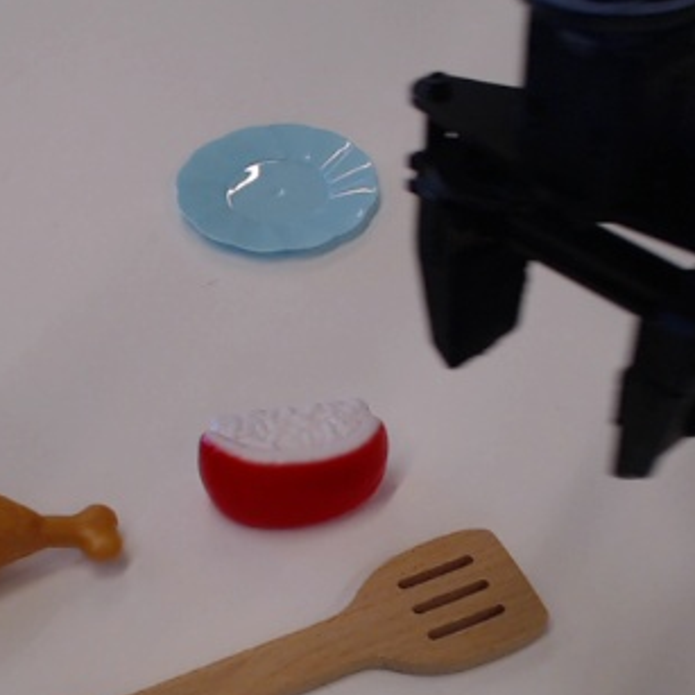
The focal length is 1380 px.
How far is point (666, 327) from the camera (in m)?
0.281
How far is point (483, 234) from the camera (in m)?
0.322
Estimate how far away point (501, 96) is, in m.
0.309
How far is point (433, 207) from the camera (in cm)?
31.4
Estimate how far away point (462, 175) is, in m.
0.312
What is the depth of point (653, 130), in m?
0.271
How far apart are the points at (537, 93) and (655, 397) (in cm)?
6.9
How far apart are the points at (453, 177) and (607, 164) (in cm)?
4.7
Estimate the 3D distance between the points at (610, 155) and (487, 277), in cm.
6.7
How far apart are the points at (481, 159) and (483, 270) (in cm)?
2.9
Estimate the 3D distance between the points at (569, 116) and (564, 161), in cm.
1.1
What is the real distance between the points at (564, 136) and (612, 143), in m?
0.012
